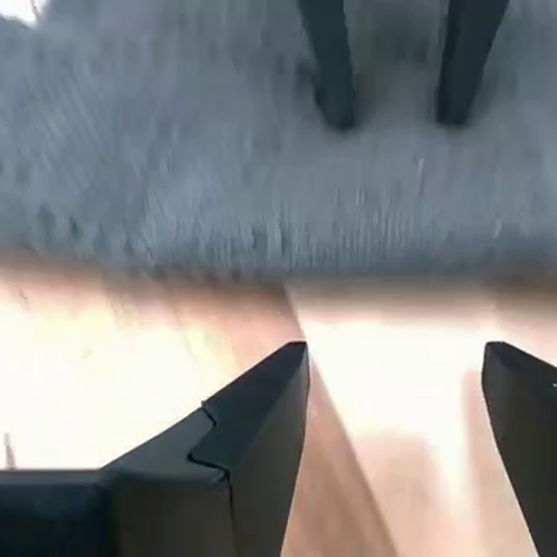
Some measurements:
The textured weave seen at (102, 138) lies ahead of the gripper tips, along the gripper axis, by 5.4 centimetres.
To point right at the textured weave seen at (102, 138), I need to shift 8.4 centimetres to the left and 4.4 centimetres up.
